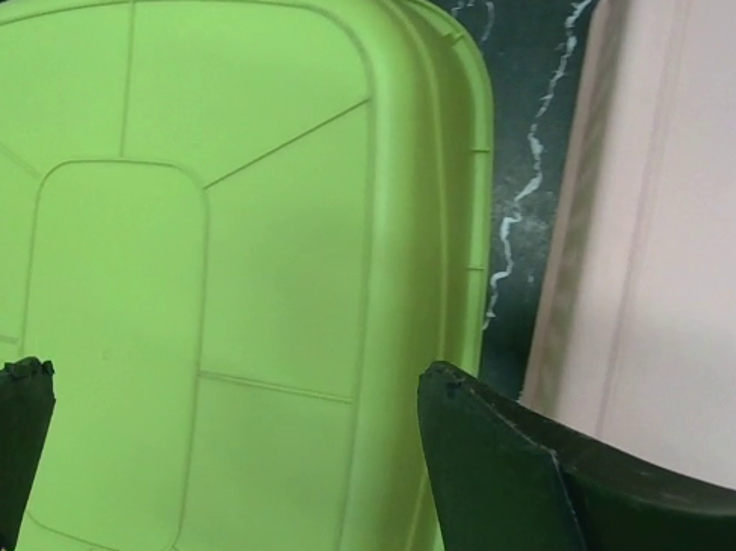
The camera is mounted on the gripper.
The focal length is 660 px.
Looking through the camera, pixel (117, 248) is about 0.257m away.
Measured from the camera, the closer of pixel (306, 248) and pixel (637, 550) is pixel (637, 550).
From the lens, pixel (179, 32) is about 0.250m away.
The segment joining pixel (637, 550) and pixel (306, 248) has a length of 0.180m.
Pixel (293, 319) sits 0.238m from the camera.
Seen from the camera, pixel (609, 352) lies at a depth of 0.209m.
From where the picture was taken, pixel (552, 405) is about 0.218m away.
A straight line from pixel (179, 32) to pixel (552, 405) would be 0.192m long.
